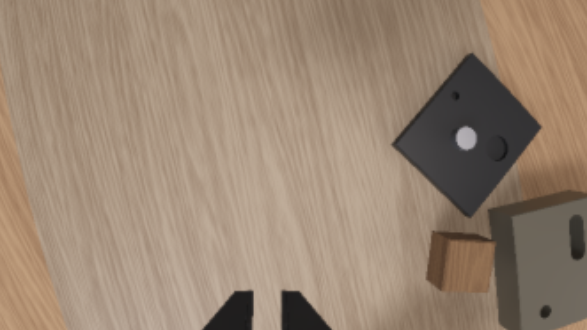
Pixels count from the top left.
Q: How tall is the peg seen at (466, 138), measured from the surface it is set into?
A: 1 centimeter
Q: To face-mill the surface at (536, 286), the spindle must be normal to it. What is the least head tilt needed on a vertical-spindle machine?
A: 0°
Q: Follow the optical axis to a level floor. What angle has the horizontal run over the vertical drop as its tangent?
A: 4°
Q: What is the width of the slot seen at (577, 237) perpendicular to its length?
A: 1 centimeter
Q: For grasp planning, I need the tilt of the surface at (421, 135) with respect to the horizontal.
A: 1°
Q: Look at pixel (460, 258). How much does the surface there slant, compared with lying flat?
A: 0°
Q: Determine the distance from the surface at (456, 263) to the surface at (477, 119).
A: 9 centimeters
